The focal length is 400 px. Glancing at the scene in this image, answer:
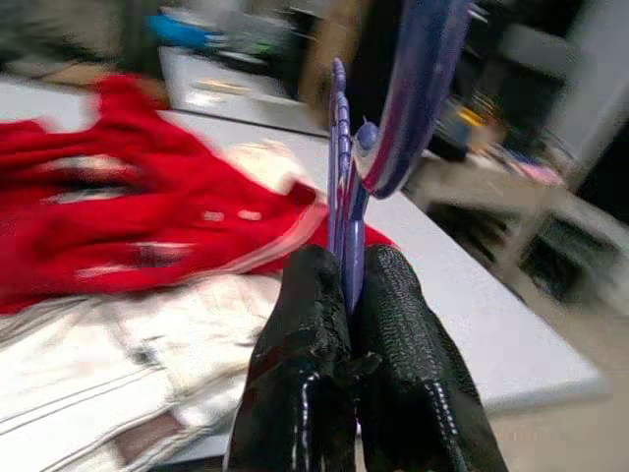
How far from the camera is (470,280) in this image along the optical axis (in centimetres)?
53.0

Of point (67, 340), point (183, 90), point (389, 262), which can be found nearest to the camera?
point (389, 262)

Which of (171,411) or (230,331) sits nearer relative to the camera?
(171,411)

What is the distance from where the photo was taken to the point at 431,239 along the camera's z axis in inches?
24.17

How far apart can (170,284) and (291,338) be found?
10.63 inches

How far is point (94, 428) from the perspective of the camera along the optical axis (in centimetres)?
21.6

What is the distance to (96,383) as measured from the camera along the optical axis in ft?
0.770

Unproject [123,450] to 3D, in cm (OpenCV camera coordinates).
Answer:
(-10.3, 11.8, 21.5)

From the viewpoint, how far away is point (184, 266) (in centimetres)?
31.5

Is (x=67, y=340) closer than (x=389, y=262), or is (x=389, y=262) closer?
(x=389, y=262)

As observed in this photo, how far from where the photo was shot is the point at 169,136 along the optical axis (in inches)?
17.86

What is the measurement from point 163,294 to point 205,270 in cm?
3.8

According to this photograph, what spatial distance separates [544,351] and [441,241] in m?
0.224

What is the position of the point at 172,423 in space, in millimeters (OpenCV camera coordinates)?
(-84, 112, 233)

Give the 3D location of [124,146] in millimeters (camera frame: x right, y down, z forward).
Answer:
(-198, -90, 412)

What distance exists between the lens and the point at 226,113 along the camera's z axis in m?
0.875

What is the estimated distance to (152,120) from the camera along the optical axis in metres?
0.453

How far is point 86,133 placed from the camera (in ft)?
1.305

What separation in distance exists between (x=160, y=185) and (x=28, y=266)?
156mm

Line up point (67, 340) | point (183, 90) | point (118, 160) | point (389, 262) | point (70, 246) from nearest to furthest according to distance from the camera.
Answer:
point (389, 262) < point (67, 340) < point (70, 246) < point (118, 160) < point (183, 90)

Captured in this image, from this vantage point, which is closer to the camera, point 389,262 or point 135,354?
point 389,262

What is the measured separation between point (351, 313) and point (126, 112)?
1.437 ft
